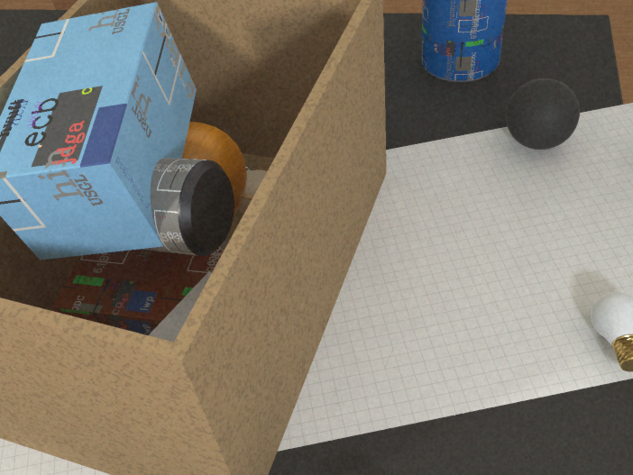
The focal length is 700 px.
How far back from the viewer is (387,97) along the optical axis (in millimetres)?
653

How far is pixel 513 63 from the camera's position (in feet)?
2.202

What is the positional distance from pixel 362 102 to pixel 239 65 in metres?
0.125

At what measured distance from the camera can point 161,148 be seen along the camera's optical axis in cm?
39.2

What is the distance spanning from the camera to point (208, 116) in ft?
1.951

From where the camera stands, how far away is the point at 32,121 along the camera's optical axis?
1.188 feet

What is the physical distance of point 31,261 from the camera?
1.549ft

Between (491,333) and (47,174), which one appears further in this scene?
(491,333)

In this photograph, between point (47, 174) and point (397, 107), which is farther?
point (397, 107)

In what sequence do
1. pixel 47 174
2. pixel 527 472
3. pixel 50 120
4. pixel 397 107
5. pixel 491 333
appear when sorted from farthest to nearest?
pixel 397 107, pixel 491 333, pixel 527 472, pixel 50 120, pixel 47 174

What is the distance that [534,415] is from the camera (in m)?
0.429

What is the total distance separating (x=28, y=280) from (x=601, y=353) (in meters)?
0.382

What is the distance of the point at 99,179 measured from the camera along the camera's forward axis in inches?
13.33

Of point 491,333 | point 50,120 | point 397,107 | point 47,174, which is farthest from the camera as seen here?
point 397,107

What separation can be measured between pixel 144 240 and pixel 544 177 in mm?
337

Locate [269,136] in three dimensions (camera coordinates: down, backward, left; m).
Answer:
(-0.085, -0.589, 0.040)

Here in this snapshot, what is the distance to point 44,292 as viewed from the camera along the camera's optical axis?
1.614ft

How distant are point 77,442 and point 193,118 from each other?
0.301 metres

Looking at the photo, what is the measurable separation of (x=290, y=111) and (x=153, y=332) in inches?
8.93

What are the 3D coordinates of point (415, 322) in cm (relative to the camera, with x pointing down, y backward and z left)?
(5.8, -48.3, -6.8)

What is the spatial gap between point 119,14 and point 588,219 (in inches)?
14.20

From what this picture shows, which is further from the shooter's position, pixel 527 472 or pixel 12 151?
pixel 527 472

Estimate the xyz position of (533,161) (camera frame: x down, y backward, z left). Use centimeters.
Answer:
(-6.2, -57.8, -17.7)
